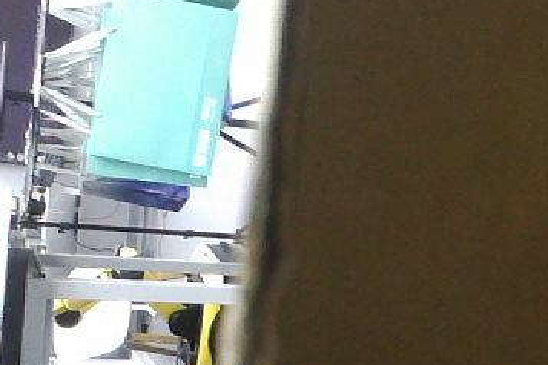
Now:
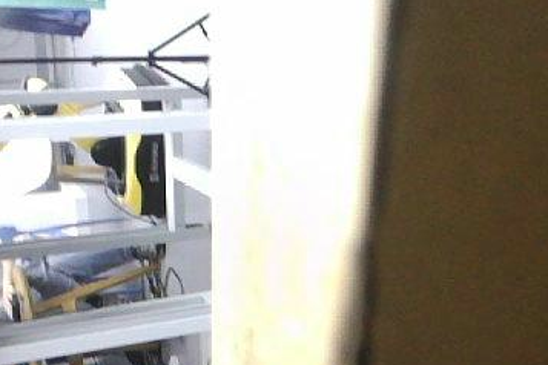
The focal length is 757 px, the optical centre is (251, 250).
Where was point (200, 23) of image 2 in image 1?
hidden
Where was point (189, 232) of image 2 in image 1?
out of view
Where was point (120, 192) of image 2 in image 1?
[191, 363]
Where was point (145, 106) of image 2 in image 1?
[226, 280]
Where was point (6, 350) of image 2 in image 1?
out of view
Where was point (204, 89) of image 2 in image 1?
hidden
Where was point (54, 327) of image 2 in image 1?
out of view
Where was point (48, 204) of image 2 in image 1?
out of view
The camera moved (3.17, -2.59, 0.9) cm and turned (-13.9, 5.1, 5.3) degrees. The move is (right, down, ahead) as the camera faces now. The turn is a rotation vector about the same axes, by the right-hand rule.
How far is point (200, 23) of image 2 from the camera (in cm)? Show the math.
In image 1: hidden, so can't triangulate
Depth by eye ≈ 290.0 cm
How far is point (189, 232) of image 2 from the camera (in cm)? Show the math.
In image 1: out of view, so can't triangulate
Depth by eye ≈ 320.8 cm
